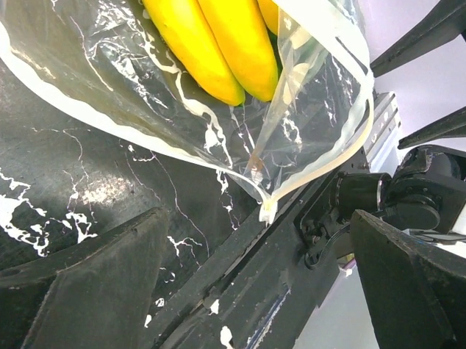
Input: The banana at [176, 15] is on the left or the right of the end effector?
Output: Left
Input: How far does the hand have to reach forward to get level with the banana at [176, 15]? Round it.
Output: Roughly 13 centimeters
